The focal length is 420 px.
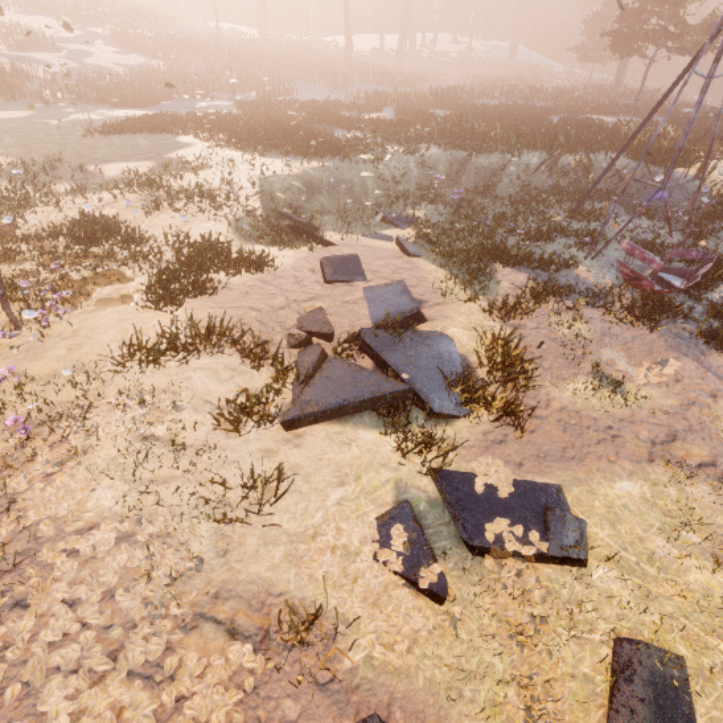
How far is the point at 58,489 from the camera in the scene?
4.89 m

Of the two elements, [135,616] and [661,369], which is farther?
[661,369]

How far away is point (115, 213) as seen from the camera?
12925mm

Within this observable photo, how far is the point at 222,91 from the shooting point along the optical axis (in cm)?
3518

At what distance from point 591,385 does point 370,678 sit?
574cm

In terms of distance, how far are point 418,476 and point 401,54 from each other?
215 feet

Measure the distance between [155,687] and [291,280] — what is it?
802 cm

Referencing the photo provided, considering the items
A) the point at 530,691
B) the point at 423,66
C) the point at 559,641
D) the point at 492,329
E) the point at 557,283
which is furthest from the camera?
the point at 423,66

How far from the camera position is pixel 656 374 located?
787 cm

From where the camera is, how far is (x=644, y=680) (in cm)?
356

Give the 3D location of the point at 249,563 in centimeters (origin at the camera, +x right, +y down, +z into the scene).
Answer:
(-120, 218, 454)

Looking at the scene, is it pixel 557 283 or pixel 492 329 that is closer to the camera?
pixel 492 329

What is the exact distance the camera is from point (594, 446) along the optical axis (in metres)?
5.93

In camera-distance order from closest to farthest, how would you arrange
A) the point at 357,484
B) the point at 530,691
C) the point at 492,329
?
the point at 530,691
the point at 357,484
the point at 492,329

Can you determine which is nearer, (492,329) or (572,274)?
(492,329)

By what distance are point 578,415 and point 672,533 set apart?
80.4 inches

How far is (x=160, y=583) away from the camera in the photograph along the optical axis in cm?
421

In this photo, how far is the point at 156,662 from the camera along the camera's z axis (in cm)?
376

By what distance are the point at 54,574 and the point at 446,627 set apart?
376 centimetres

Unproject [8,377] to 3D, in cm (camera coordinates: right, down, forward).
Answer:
(-531, 25, 659)

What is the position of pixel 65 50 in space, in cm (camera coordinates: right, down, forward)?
(-2249, -2364, 3392)

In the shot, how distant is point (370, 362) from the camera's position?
24.7 feet

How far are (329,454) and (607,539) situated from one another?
3560 millimetres
